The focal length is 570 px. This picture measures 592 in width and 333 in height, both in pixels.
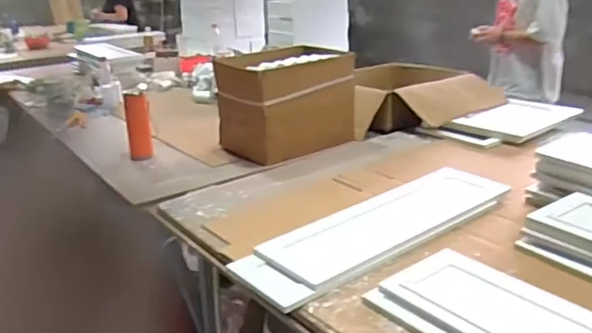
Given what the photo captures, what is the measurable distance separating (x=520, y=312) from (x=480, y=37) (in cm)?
187.7

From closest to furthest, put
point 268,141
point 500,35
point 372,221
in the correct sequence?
point 372,221, point 268,141, point 500,35

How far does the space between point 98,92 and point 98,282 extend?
35.69 inches

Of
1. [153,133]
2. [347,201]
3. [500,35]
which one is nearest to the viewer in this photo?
[347,201]

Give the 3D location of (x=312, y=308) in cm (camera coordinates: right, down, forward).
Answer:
(2.6, 23.4, 93.6)

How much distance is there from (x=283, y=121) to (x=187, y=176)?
302 mm

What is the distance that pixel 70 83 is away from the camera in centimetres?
226.9

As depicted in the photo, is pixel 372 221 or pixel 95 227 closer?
pixel 372 221

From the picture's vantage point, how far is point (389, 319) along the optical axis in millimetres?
887

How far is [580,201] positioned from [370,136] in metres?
0.747

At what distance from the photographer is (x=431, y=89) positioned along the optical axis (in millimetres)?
1797

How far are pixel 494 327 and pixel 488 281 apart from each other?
10.5 cm

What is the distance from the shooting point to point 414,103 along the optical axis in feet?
5.762

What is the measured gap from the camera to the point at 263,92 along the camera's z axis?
152.5 cm

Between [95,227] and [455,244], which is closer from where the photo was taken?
[455,244]

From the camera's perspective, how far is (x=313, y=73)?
162.5 cm

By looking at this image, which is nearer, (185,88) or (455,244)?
(455,244)

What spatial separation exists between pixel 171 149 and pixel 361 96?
1.983 ft

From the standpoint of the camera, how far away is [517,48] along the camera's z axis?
2.455 meters

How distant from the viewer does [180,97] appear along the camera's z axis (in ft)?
7.949

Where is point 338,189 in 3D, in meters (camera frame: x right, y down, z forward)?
(0.103, 0.056, 1.395)

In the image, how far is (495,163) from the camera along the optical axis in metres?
1.507

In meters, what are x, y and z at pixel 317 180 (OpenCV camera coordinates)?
(0.054, 0.036, 1.447)
